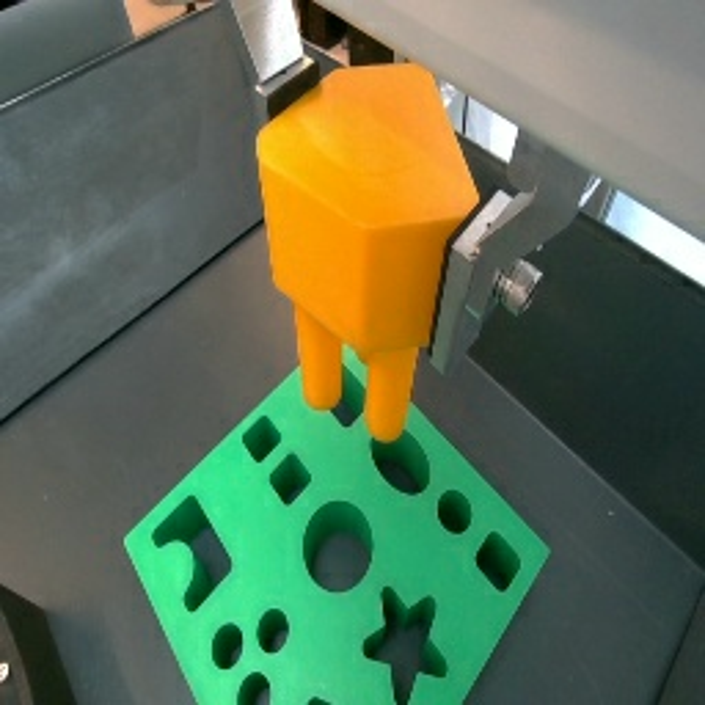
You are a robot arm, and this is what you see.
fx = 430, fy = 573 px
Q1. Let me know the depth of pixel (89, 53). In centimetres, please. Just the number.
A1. 53.0

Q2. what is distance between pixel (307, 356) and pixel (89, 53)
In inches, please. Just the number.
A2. 21.3

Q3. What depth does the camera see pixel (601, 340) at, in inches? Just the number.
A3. 13.4

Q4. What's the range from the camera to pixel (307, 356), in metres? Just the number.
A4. 0.180

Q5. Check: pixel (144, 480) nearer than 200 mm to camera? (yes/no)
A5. no

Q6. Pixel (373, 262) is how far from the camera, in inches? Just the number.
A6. 4.7

